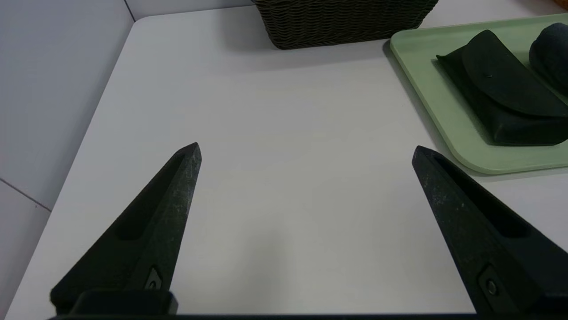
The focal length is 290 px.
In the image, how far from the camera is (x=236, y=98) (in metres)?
0.381

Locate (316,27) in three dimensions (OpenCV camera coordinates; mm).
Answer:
(48, -194, 411)

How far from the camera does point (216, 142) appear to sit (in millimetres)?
336

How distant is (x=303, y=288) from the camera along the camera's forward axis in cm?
23.5

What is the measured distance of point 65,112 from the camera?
1.126ft

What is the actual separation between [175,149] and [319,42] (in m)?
0.268

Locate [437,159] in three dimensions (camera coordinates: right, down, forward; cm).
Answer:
(5.8, -0.1, 10.8)

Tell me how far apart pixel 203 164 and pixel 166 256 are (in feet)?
0.792

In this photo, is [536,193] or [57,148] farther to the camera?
[57,148]

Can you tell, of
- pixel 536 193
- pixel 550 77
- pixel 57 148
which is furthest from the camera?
pixel 550 77

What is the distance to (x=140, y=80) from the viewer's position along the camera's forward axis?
419 millimetres

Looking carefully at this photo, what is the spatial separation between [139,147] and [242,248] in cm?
18.4

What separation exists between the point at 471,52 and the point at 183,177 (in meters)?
0.404

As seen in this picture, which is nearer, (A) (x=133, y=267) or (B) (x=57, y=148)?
(A) (x=133, y=267)

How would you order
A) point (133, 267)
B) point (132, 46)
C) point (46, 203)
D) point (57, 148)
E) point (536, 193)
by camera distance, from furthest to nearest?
point (132, 46)
point (57, 148)
point (46, 203)
point (536, 193)
point (133, 267)

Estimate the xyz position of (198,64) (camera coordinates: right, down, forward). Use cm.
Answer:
(-13.0, -14.8, 43.5)

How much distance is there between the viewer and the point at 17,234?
0.264 meters

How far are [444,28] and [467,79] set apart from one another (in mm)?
135

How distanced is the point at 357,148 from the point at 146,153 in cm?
24.3

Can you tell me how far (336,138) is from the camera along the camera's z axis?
1.082 ft

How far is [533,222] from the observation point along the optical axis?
0.838 ft

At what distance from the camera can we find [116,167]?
1.059 feet

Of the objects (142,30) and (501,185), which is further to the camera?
(142,30)
